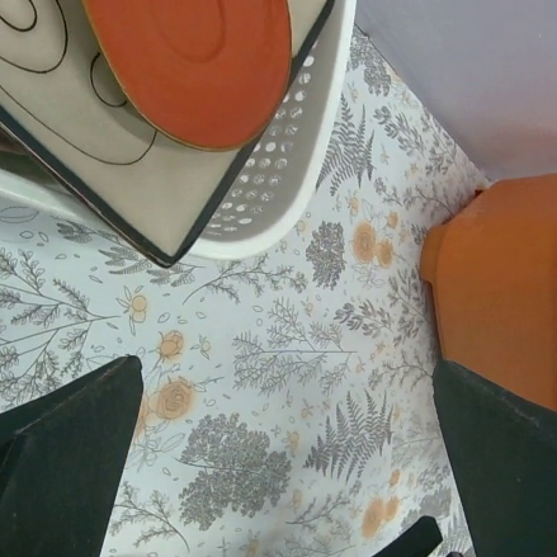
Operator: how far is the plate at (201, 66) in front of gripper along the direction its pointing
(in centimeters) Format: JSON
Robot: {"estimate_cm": 13.1}
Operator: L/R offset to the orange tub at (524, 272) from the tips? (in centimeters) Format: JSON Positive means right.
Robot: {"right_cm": 23.1}
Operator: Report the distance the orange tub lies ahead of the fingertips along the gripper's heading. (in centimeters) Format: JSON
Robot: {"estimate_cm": 26.1}
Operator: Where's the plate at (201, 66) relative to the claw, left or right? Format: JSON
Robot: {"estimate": "left"}
